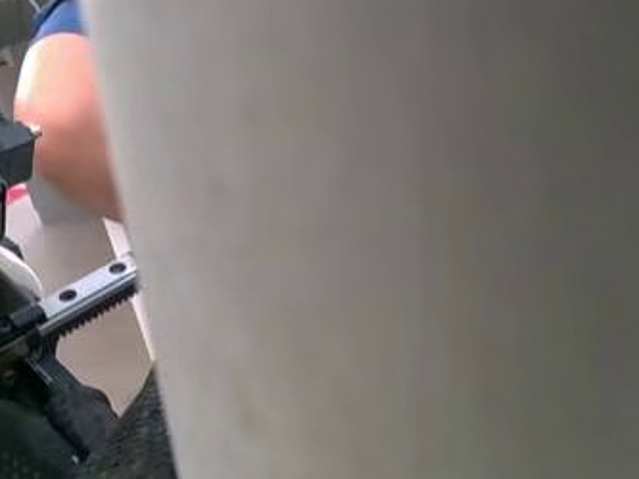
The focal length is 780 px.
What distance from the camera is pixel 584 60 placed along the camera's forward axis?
4.2 centimetres

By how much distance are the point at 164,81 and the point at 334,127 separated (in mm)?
13

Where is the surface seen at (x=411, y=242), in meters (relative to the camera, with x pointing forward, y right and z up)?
(0.048, 0.006, 0.000)

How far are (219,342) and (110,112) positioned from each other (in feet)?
0.066

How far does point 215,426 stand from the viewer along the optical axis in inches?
2.44

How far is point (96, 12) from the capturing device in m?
0.056

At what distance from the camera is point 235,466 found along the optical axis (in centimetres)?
6.2

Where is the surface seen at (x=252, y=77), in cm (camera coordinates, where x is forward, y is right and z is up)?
(4.9, -0.4, 1.0)

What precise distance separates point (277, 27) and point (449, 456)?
3.1 cm

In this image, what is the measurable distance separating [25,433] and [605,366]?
0.199m

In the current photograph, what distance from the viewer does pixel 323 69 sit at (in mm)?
47

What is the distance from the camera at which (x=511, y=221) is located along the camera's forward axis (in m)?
0.046

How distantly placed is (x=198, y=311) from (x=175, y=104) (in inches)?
0.62

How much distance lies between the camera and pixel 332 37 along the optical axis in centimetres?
4.6

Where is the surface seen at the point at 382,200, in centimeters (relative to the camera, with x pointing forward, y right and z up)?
(4.8, 0.4, 0.2)

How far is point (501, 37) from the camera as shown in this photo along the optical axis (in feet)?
0.138

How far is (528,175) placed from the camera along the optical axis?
45mm
